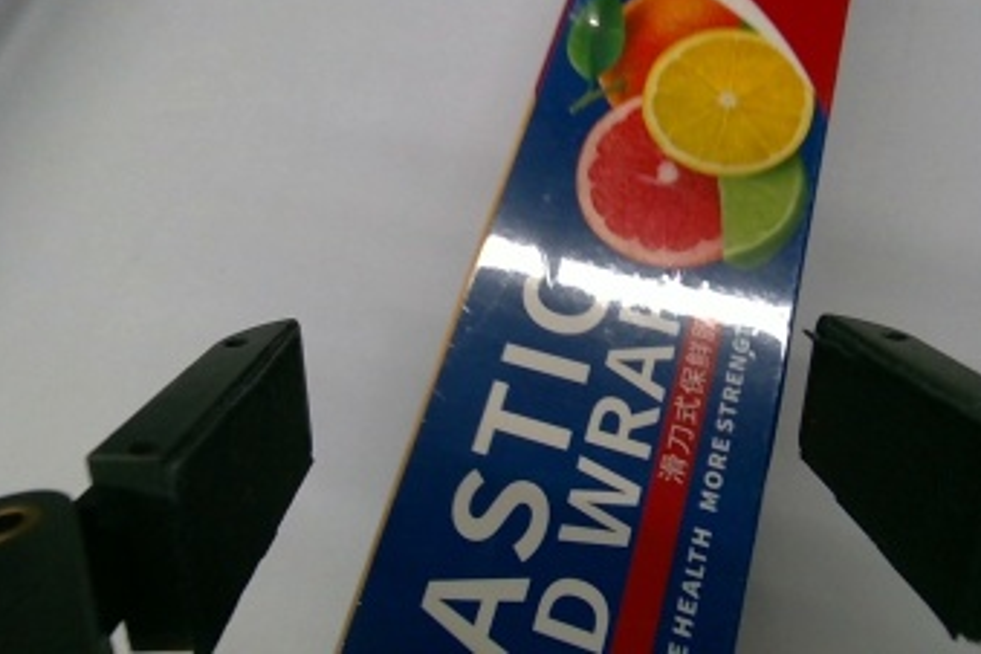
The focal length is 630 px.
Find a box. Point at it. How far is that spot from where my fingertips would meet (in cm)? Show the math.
Where the fingertips would meet: pixel (552, 343), depth ≈ 11.2 cm
Box: pixel (565, 545), depth ≈ 8.9 cm
Ahead = object depth - fingertip depth = 8.9 - 11.2 = -2.3 cm
Right of the fingertips ≈ 0.0 cm
Down from the fingertips ≈ 2.7 cm
Distance = sqrt(ahead^2 + right^2 + down^2) = sqrt((-2.3)^2 + 0.0^2 + 2.7^2) = 3.5 cm
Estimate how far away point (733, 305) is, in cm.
9.8
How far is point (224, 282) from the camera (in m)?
0.173
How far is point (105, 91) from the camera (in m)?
0.201
